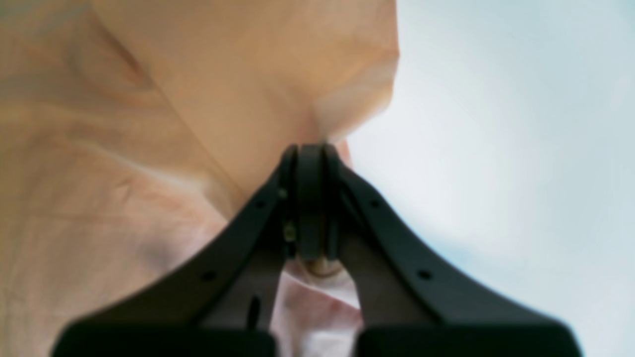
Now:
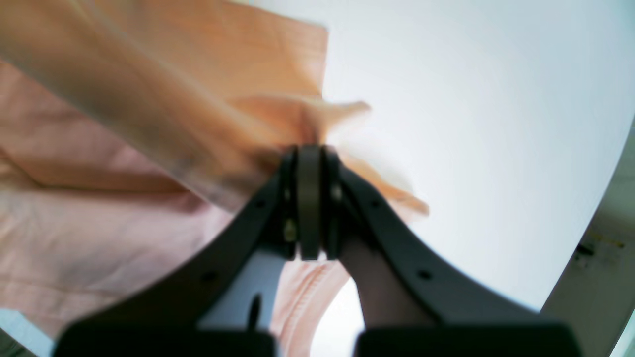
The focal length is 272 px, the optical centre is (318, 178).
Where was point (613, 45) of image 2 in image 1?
out of view
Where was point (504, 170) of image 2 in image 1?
out of view
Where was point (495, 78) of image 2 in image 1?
[583, 259]
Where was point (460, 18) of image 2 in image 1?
[495, 184]
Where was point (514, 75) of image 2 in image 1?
[620, 245]
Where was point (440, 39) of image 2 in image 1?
[464, 226]
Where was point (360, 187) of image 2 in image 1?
on the gripper
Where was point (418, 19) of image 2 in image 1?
[422, 205]
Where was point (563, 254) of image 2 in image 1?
out of view
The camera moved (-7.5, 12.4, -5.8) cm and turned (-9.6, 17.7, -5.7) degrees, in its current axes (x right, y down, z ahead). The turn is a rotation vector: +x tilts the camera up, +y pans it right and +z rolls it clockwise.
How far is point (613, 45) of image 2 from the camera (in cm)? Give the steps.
In image 1: out of view, so can't triangulate
Estimated depth ≈ 30.5 cm
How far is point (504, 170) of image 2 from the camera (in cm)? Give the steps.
In image 1: out of view, so can't triangulate
Estimated depth ≈ 27.3 cm
